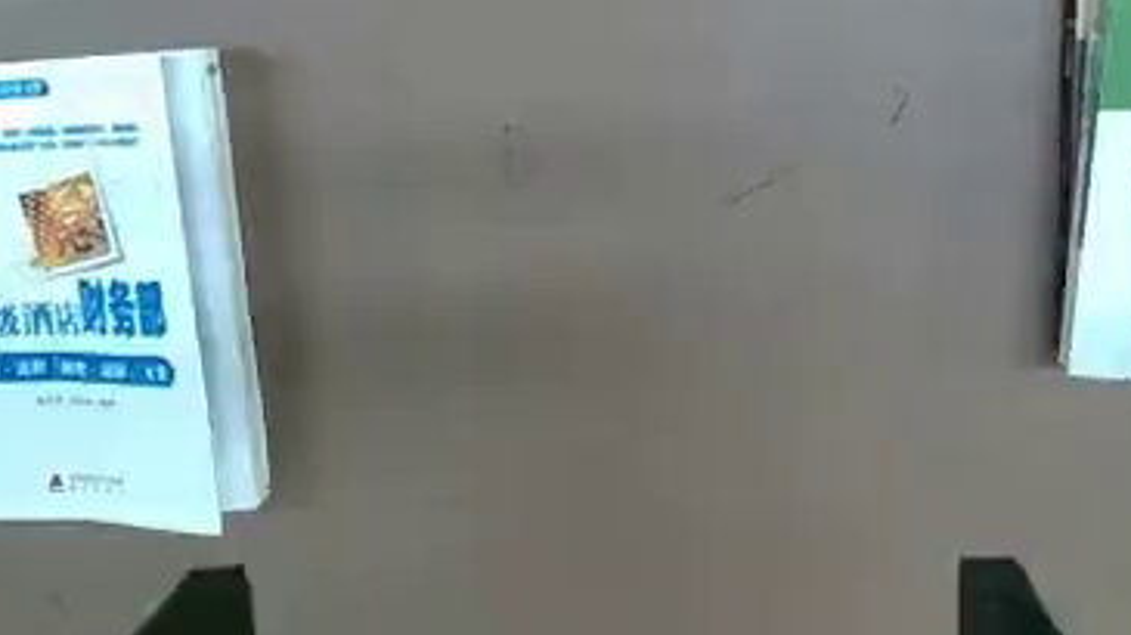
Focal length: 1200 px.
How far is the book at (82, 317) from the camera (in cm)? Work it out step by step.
Actual size: about 23.3 cm
Endpoints: (52, 59), (107, 521)
Apparent size = sqrt((107 - 52)^2 + (521 - 59)^2) = 465 px
Distance = focal length * actual size / apparent size = 1200 * 23.3 / 465 = 60.1 cm
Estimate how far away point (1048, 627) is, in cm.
11.8
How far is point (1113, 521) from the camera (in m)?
0.615
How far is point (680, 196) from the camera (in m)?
0.609
